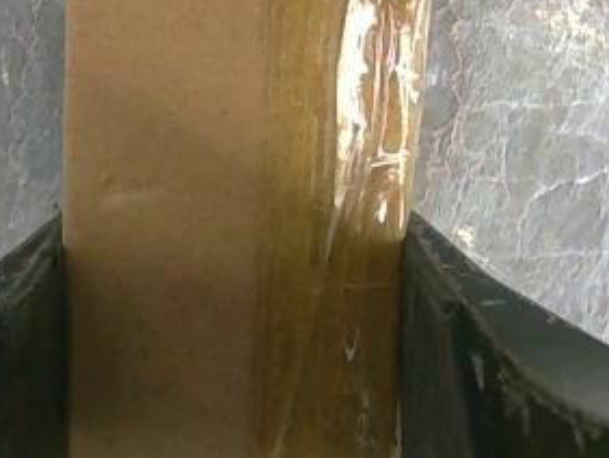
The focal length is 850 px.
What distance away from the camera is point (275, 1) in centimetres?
11.7

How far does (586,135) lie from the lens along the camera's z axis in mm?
217

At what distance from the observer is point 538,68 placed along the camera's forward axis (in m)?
0.213

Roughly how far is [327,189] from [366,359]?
0.089ft

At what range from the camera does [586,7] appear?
21.0 cm

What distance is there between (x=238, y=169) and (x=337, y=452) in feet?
0.152

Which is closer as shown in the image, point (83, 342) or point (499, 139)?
point (83, 342)

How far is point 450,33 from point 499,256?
0.059 metres

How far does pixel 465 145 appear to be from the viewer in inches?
8.52

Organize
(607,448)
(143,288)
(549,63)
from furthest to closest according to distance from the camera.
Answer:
(549,63) → (143,288) → (607,448)

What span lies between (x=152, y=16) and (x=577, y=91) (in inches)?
5.24

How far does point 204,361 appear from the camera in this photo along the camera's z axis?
129 mm

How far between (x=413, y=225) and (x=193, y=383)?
0.042 meters

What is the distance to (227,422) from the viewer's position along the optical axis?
131 millimetres

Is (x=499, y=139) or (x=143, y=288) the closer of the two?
(x=143, y=288)

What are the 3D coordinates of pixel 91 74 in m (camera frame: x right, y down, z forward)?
(-0.031, -0.022, 0.118)

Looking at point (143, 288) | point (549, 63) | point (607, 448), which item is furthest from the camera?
point (549, 63)

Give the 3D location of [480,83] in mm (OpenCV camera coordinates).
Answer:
(44, -37, 213)

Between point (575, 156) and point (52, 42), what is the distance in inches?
5.31

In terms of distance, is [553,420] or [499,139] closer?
[553,420]

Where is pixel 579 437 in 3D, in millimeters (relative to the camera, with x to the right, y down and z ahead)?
(20, 15, 67)

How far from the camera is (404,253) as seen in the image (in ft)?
0.426

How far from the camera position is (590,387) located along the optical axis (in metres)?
0.078
